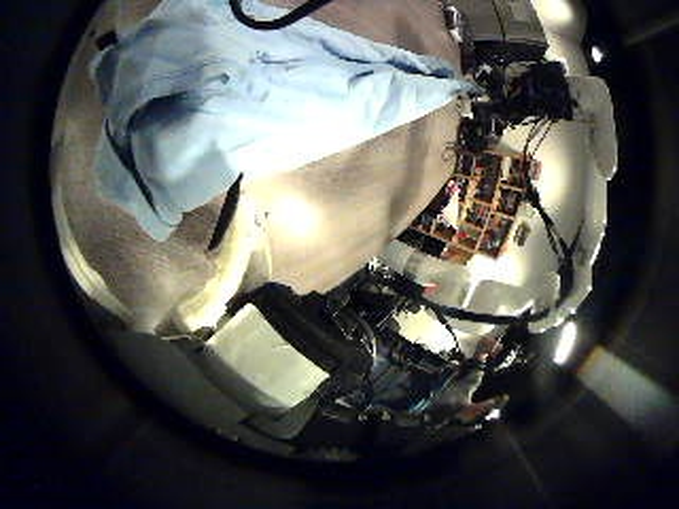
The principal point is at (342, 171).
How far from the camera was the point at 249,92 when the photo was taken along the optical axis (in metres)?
0.109

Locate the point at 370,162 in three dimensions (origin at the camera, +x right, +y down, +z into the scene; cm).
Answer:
(4.5, -1.5, 25.4)

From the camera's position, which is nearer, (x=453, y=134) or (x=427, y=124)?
(x=427, y=124)

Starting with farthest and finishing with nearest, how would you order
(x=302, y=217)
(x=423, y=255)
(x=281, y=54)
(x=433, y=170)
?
(x=433, y=170) > (x=423, y=255) > (x=302, y=217) > (x=281, y=54)

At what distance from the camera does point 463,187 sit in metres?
1.971

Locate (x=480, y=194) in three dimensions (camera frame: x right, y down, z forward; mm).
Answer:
(1966, 318, 1810)

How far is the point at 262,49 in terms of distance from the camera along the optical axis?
0.344ft

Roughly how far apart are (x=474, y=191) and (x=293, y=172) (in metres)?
2.451

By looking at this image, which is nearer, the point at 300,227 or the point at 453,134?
the point at 300,227

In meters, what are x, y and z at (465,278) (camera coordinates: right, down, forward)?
(0.330, 0.287, 0.303)

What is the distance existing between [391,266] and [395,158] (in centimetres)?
36.2

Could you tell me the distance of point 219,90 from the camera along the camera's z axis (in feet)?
0.307

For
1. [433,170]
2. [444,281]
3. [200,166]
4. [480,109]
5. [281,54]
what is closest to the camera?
[200,166]

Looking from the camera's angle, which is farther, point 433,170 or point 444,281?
point 433,170

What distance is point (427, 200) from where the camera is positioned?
511 mm

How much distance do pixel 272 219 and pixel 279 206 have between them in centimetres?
1.6

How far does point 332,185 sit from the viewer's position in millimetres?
211

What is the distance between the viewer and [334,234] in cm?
23.4

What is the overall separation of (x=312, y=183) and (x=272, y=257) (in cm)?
10.5

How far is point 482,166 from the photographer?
168.2 cm

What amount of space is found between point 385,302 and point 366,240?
31.9cm

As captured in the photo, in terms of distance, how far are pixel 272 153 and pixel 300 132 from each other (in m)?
0.032

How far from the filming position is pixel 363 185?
256mm
